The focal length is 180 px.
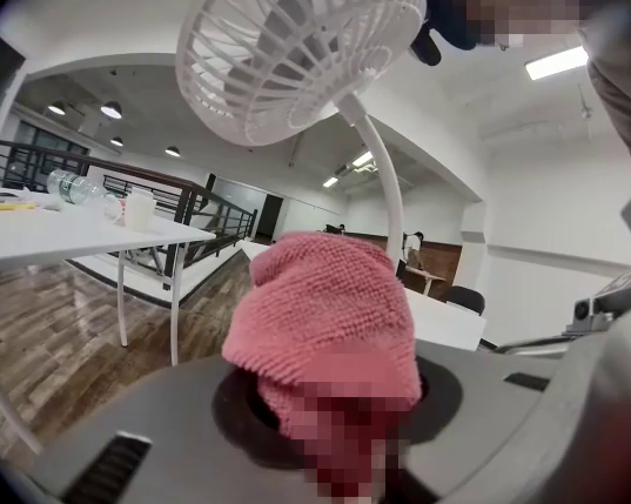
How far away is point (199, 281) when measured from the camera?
1.643 meters

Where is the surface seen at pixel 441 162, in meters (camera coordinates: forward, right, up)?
(1.610, 1.444, 1.034)

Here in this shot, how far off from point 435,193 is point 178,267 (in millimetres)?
4197

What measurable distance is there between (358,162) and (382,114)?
2378 mm

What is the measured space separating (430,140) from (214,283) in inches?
117.01

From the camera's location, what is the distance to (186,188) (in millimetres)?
1141

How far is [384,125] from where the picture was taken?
1400 mm

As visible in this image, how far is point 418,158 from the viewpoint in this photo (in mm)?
1699

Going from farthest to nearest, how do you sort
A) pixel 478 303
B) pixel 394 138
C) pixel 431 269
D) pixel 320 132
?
pixel 320 132 → pixel 431 269 → pixel 394 138 → pixel 478 303

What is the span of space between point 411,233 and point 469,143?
2.196 metres

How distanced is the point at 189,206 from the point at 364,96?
1.877 meters

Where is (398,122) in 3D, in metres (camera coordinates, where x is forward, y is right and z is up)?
(1.423, 0.832, 1.323)

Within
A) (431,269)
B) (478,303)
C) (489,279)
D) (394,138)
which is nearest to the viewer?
(478,303)

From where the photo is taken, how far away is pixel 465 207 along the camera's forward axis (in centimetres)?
219.7

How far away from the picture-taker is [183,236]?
46.8cm

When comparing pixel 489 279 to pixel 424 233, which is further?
pixel 424 233

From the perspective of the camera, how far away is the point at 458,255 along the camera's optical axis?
2.437m

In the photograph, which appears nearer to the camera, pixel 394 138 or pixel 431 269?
pixel 394 138

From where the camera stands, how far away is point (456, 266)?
244.8 centimetres

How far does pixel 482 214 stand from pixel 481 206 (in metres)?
0.141

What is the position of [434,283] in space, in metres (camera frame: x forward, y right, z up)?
(2.800, 2.148, -0.604)

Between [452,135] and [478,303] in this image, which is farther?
[452,135]

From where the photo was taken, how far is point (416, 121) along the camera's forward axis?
147.1 centimetres
